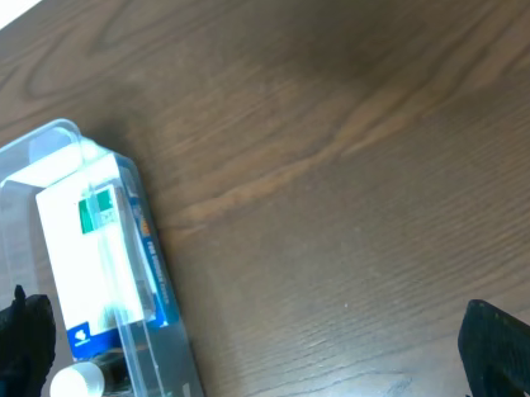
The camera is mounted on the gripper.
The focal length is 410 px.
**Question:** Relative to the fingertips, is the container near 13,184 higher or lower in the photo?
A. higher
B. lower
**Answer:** A. higher

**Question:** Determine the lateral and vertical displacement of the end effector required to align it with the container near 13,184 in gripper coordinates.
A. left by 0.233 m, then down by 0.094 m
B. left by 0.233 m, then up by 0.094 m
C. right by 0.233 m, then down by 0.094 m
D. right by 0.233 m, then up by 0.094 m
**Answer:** A. left by 0.233 m, then down by 0.094 m

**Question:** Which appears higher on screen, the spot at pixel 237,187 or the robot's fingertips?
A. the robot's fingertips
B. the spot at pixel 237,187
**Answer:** B. the spot at pixel 237,187

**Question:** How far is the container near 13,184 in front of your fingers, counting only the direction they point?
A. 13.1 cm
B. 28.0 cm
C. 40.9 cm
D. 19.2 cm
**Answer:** B. 28.0 cm

